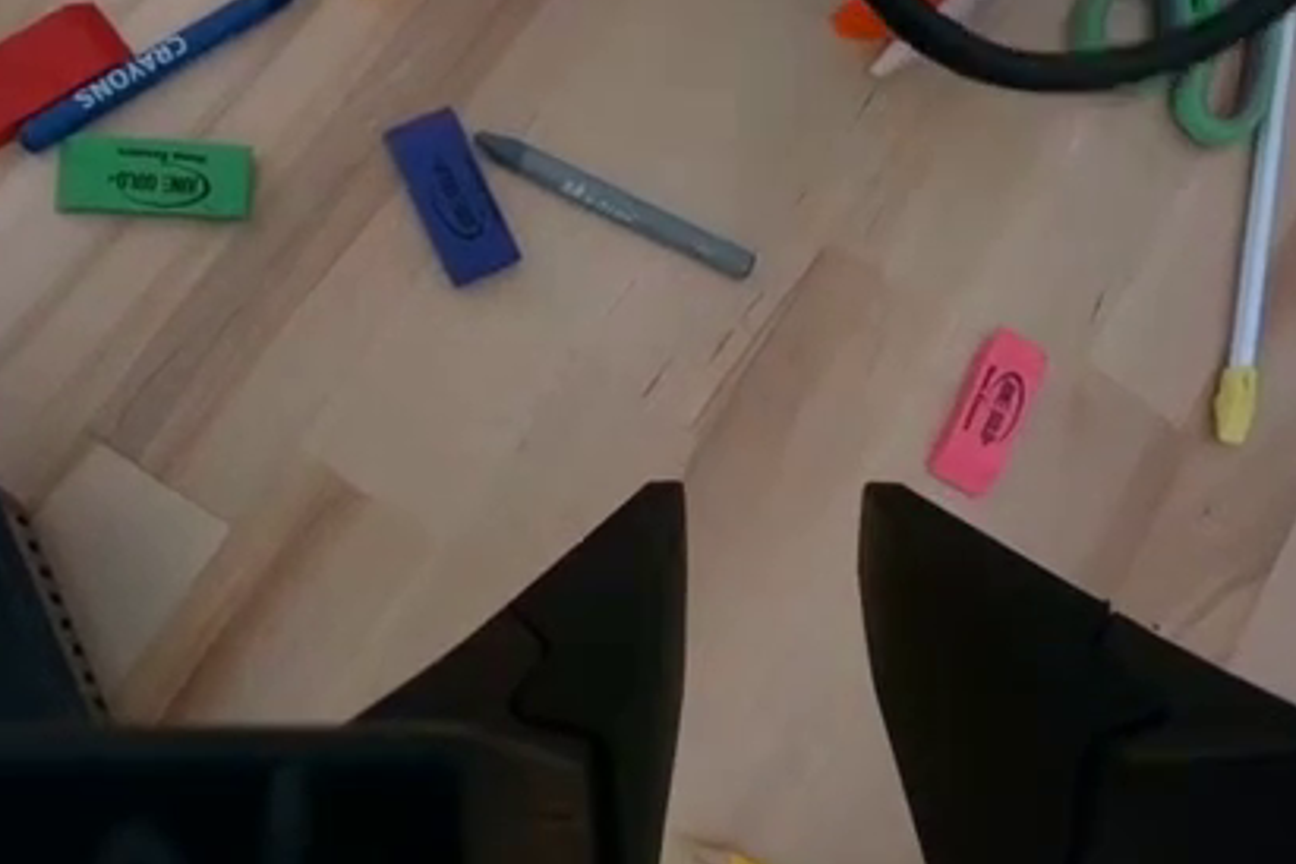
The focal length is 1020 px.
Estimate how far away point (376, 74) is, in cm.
29.1
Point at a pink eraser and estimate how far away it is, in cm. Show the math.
Pixel: (1010, 367)
Edge pixels: (956, 485), (1022, 339)
Size in the image = √((1022 - 956)² + (485 - 339)²) = 160 px
Real size ≈ 5.1 cm
Depth = focal length · real size / size in the image = 1020 · 5.1 / 160 = 32.5 cm
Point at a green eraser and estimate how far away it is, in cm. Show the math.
Pixel: (127, 178)
Edge pixels: (58, 173), (250, 182)
Size in the image = √((250 - 58)² + (182 - 173)²) = 192 px
Real size ≈ 4.8 cm
Depth = focal length · real size / size in the image = 1020 · 4.8 / 192 = 25.5 cm
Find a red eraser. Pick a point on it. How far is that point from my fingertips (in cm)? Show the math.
Where the fingertips would meet: pixel (785, 541), depth ≈ 11.0 cm
Red eraser: pixel (58, 55), depth ≈ 26.7 cm
Ahead = object depth - fingertip depth = 26.7 - 11.0 = 15.7 cm
Right of the fingertips ≈ -17.7 cm
Down from the fingertips ≈ -10.0 cm
Distance = √(ahead² + right² + down²) = √(15.7² + (-17.7)² + (-10.0)²) = 25.7 cm
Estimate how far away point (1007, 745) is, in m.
0.069
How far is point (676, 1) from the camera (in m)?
0.313
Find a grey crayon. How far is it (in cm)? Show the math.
Pixel: (562, 178)
Edge pixels: (476, 136), (751, 270)
Size in the image = √((751 - 476)² + (270 - 136)²) = 306 px
Real size ≈ 8.8 cm
Depth = focal length · real size / size in the image = 1020 · 8.8 / 306 = 29.3 cm
